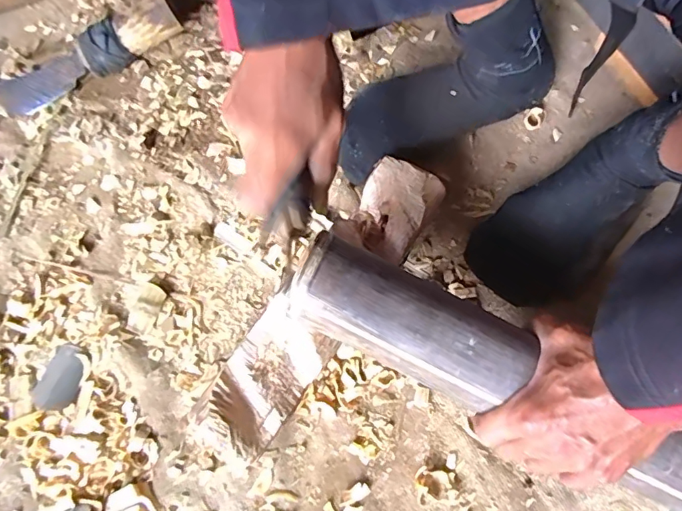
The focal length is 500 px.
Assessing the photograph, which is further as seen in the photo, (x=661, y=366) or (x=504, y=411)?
(x=504, y=411)

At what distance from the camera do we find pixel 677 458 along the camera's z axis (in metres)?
0.352

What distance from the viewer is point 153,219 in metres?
0.531

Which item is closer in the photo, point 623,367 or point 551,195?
point 623,367

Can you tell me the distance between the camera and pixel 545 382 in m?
0.347

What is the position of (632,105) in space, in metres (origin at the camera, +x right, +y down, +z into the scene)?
(0.317, -0.163, 0.520)

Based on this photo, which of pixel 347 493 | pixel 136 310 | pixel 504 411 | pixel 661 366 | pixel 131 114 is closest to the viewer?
pixel 661 366

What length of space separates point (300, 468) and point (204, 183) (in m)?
0.301

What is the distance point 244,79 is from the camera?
0.359 metres

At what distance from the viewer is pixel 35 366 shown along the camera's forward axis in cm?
49.9

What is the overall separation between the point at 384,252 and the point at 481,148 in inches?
6.42

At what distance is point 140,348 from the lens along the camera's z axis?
19.44 inches

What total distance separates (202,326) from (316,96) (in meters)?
0.263

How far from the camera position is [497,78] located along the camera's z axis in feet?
1.485

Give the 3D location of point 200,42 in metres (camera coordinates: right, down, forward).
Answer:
(-0.157, -0.242, 0.579)

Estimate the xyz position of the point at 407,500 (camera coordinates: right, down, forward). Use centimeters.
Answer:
(5.9, 21.8, 43.9)

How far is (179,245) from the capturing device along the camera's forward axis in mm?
521

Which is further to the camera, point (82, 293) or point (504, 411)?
point (82, 293)

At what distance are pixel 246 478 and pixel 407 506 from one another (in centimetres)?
14.5

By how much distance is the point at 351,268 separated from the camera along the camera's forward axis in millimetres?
380

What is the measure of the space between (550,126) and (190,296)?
1.372ft

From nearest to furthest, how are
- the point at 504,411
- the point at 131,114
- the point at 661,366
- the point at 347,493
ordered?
the point at 661,366 → the point at 504,411 → the point at 347,493 → the point at 131,114

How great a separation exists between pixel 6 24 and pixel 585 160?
661mm
